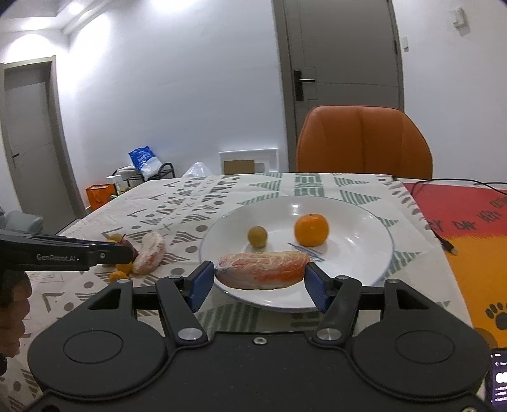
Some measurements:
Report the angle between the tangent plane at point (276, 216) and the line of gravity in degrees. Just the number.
49
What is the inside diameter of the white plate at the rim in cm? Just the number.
19.3
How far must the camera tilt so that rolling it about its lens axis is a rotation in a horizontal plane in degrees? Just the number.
64
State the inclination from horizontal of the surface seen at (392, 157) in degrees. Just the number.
74
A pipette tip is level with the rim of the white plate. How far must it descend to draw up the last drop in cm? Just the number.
3.4
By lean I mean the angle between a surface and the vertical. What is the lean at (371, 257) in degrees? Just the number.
45
